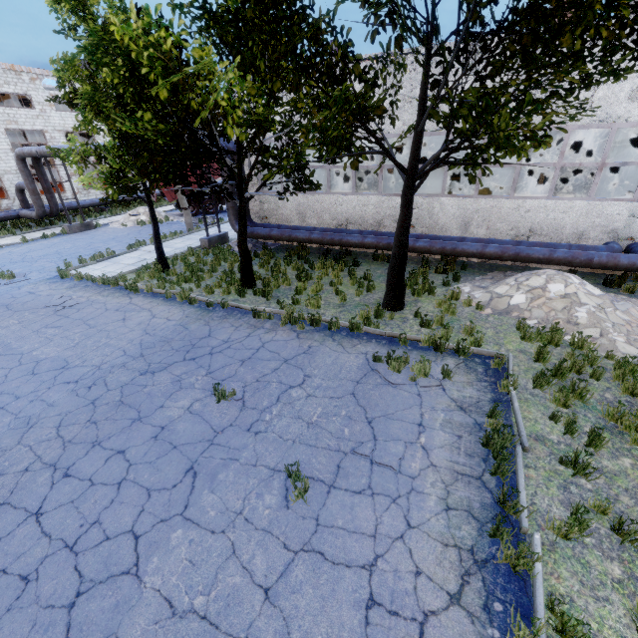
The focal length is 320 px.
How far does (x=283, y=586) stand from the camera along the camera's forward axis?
389 cm

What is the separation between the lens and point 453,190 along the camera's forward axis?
1459 cm

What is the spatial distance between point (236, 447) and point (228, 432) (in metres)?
0.42

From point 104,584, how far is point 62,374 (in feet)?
18.6

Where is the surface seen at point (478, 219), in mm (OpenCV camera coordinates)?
(6830, -4261, 13703)

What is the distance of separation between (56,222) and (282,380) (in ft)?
93.7

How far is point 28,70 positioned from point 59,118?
11.5 feet

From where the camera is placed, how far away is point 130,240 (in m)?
20.0

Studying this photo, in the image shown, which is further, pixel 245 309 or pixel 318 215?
pixel 318 215

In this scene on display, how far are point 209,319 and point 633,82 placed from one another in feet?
51.0

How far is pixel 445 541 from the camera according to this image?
428 cm

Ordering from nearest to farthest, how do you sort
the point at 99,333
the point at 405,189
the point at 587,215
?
1. the point at 405,189
2. the point at 99,333
3. the point at 587,215

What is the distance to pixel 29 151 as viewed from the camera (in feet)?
66.5

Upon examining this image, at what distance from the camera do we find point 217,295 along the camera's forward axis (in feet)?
39.0

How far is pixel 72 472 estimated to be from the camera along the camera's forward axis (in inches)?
212

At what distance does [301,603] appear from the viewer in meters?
3.74

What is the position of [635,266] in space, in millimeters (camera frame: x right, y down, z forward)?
(10457, -1729, 10539)

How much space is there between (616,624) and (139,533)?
5882 millimetres

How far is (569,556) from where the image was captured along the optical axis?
161 inches

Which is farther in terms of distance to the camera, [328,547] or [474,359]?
[474,359]

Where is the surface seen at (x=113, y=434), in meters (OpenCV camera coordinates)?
(-3.94, 2.20, 6.11)

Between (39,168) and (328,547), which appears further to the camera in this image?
(39,168)

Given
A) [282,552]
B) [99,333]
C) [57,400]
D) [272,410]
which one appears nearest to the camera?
[282,552]
